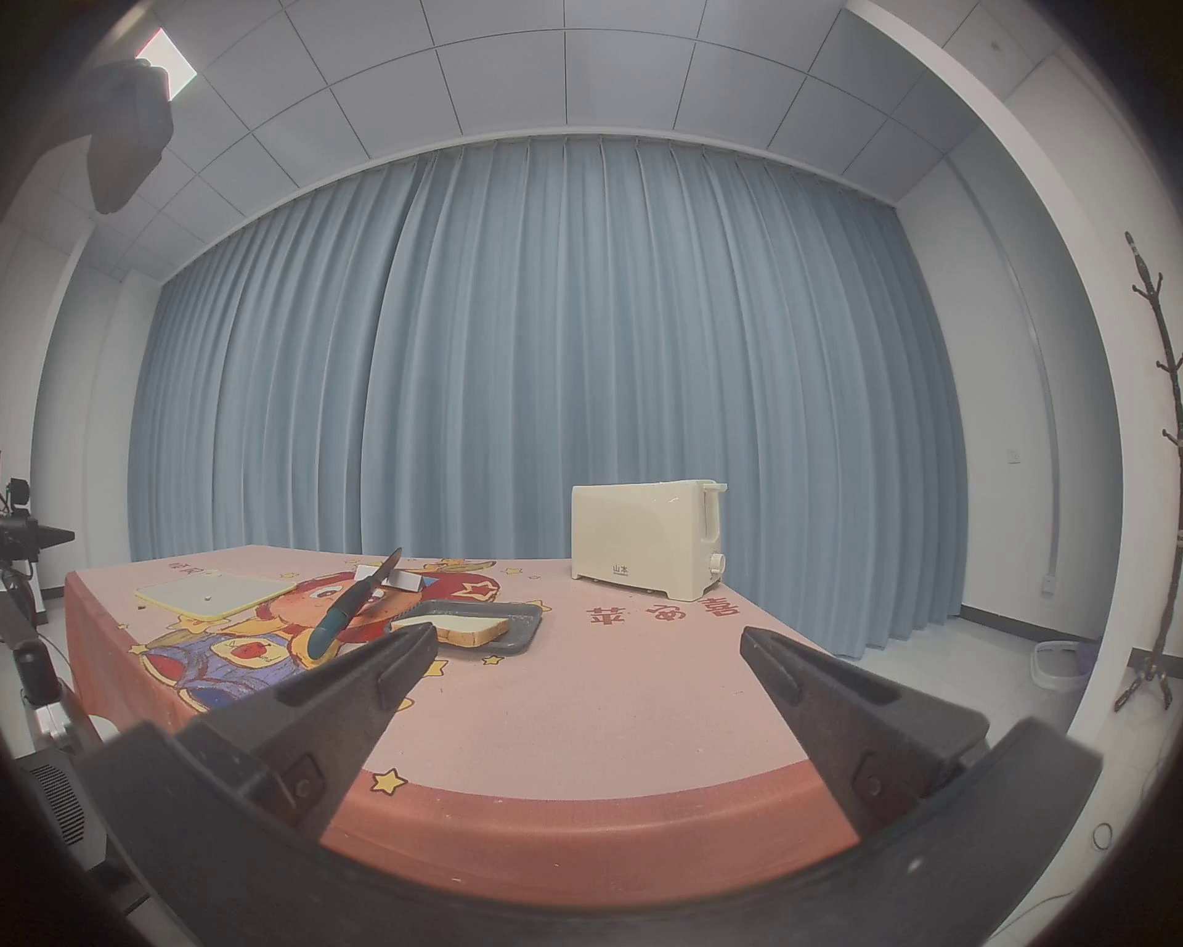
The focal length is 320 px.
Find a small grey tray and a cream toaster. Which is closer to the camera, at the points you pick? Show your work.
Small grey tray: pixel (524, 616), depth ≈ 35.4 cm
Cream toaster: pixel (634, 534), depth ≈ 44.6 cm
Compare the depths: 35.4 < 44.6
Closer to the camera: small grey tray
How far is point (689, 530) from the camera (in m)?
0.402
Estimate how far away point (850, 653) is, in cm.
115.3
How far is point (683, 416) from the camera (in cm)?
119.8
